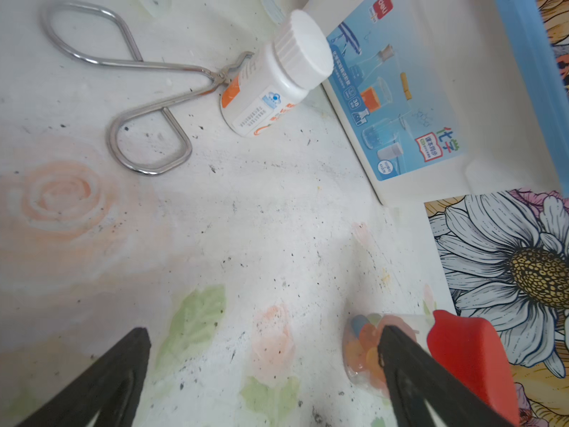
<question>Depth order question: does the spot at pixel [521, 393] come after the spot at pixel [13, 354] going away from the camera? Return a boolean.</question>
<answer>true</answer>
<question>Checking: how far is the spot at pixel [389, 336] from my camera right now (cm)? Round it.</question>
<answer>roughly 10 cm</answer>
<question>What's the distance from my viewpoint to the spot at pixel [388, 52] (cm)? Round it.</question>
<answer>roughly 26 cm</answer>
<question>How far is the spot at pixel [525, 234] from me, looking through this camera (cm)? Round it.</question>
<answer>roughly 50 cm</answer>
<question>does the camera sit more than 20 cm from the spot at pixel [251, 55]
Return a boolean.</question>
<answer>true</answer>
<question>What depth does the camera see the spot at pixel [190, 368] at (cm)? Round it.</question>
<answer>roughly 14 cm</answer>
